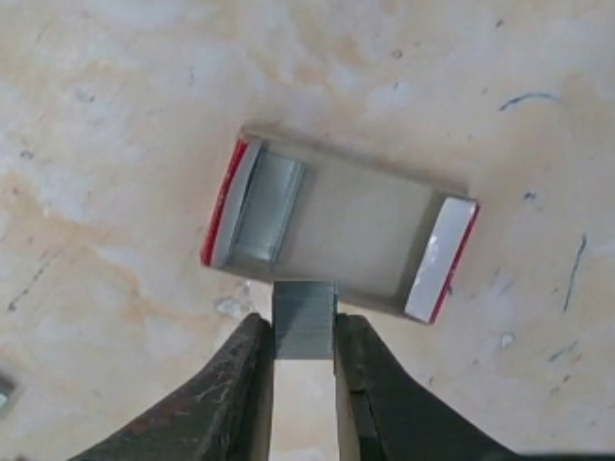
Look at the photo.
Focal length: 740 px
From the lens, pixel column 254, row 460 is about 11 centimeters away.
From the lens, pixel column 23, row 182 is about 19 centimeters away.
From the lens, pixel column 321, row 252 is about 21 centimeters away.
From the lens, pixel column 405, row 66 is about 20 centimeters away.
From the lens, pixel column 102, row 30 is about 18 centimeters away.
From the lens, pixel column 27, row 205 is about 19 centimeters away.
